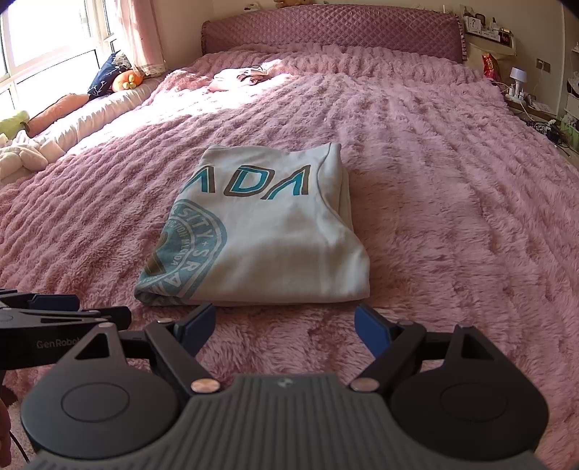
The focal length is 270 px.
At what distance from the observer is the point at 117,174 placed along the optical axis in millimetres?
524

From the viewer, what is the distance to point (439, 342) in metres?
0.08

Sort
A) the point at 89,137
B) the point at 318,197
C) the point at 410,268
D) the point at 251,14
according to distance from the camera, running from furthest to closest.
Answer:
the point at 251,14
the point at 89,137
the point at 318,197
the point at 410,268

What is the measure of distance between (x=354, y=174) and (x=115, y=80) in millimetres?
1664

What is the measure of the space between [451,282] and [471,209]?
14.7 centimetres

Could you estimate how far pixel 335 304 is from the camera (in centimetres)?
24.6

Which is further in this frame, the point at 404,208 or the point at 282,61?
the point at 282,61

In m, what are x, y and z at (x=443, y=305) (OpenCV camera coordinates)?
(0.152, 0.061, 0.224)

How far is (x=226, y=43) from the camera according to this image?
165.4 cm

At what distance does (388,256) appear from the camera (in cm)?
28.2

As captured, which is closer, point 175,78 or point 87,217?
point 87,217

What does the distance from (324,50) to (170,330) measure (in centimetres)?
185.9

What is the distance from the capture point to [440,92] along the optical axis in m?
0.91

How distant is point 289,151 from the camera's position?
499mm

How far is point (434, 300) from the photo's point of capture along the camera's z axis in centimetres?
23.1

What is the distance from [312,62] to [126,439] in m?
1.67

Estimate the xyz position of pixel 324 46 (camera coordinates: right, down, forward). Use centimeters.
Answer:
(25.8, -131.3, 145.2)
